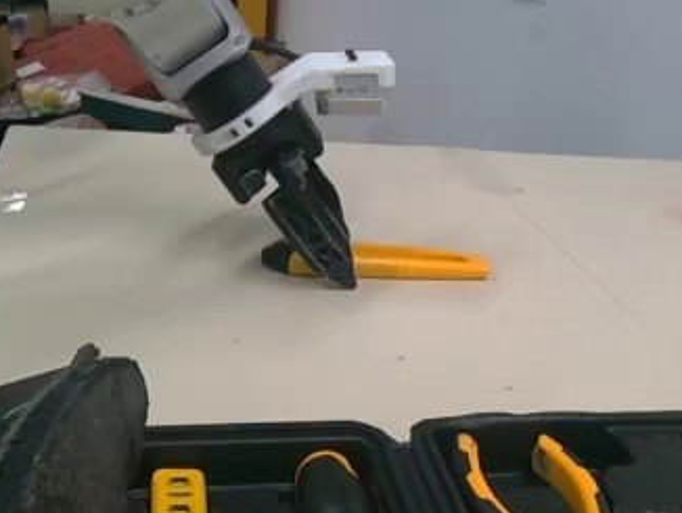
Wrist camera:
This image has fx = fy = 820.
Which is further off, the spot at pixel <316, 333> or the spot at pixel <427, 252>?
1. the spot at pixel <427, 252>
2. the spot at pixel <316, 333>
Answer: 1. the spot at pixel <427, 252>
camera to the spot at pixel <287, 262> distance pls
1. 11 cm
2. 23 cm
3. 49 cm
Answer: 3. 49 cm
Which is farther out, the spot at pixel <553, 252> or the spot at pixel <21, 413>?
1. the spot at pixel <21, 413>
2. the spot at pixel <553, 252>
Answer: 2. the spot at pixel <553, 252>
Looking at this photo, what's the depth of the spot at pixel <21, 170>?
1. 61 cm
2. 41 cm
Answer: 1. 61 cm
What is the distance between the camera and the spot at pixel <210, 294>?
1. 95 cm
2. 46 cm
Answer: 2. 46 cm
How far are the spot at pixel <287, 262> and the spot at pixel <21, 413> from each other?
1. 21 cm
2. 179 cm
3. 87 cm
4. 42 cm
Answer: 4. 42 cm
